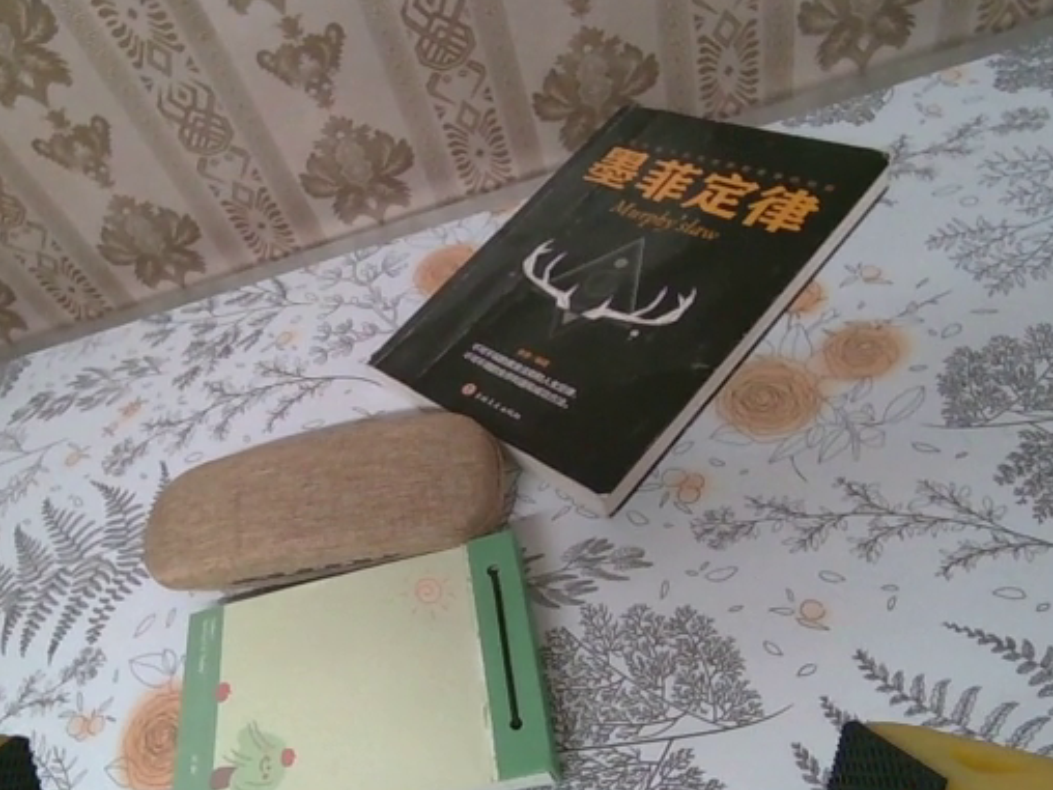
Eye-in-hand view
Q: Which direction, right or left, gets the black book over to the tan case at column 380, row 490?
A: left
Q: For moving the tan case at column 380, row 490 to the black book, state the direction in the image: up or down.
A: up
